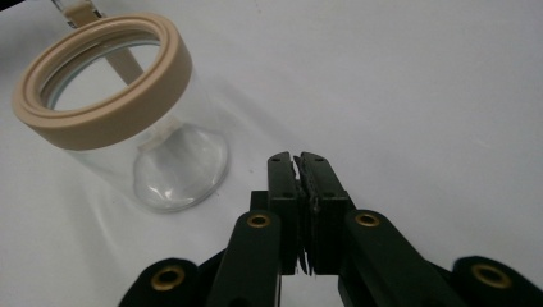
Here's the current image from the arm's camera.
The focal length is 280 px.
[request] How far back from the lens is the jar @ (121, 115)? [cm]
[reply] 11.3 centimetres
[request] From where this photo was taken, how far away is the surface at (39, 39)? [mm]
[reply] 330 millimetres
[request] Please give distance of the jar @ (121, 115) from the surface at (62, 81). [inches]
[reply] 2.3 inches
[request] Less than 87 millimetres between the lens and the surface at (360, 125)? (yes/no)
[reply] no
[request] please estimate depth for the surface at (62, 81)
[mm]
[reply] 141 millimetres
